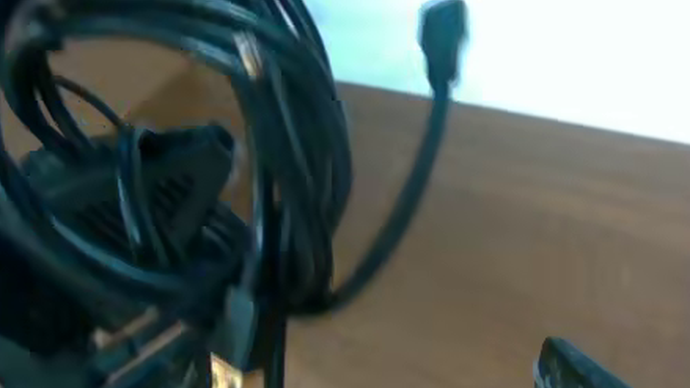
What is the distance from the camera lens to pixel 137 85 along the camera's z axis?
3.361 ft

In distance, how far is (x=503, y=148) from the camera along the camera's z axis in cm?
65.9

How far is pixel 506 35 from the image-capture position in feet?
1.997

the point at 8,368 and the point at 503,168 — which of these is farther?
the point at 503,168

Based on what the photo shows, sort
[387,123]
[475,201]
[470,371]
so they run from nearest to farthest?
[470,371]
[475,201]
[387,123]

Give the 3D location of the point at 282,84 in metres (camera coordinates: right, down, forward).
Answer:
(-0.014, -0.025, 0.116)

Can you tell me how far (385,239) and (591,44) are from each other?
0.326 meters

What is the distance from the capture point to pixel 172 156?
0.186m

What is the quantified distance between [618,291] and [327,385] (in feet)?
1.002

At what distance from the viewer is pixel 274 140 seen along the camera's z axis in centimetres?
12.0

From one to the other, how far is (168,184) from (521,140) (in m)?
0.558

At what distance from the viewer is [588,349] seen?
18.21 inches

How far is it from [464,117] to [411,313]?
31.2cm

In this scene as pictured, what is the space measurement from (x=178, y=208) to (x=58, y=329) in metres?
0.063

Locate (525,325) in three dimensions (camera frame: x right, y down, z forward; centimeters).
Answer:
(17.9, 13.1, 49.6)

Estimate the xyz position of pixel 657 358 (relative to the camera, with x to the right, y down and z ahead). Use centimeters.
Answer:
(27.9, 14.7, 43.8)

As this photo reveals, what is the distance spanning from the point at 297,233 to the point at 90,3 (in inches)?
2.83

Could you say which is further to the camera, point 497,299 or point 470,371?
point 497,299

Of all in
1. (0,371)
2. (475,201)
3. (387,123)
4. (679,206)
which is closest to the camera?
(0,371)

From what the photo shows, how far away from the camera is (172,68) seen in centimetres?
107.7

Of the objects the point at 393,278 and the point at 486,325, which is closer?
the point at 486,325

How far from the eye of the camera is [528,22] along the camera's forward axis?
57.8 cm

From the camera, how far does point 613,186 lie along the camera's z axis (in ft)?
1.860
